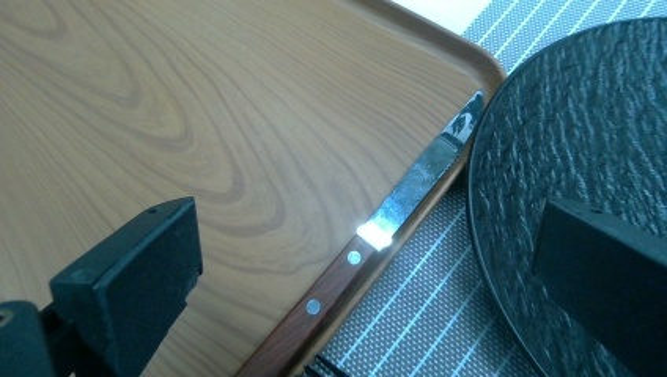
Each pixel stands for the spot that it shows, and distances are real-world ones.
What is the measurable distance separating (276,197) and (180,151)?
6.3cm

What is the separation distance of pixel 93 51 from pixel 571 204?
27.3cm

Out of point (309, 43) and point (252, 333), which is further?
point (309, 43)

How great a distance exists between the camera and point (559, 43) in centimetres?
17.0

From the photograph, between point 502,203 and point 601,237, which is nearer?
point 601,237

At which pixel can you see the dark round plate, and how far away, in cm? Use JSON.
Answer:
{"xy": [573, 134], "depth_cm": 16.1}

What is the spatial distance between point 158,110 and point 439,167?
16.3 cm

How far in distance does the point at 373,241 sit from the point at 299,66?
4.54 inches

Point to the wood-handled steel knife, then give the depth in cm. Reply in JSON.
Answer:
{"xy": [370, 242], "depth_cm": 15.5}

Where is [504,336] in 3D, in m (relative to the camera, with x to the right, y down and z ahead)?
(0.074, 0.063, 0.145)

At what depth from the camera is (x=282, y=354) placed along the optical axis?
0.451 feet

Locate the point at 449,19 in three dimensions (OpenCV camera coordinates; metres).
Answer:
(0.073, -0.106, 0.212)

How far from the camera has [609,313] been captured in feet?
0.23

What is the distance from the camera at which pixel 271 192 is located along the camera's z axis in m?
0.18

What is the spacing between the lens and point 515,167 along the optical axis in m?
0.15

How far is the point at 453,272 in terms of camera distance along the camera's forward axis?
0.514 feet

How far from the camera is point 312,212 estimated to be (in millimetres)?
170

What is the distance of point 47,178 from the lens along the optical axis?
0.621 ft

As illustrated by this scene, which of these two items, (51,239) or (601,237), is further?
(51,239)
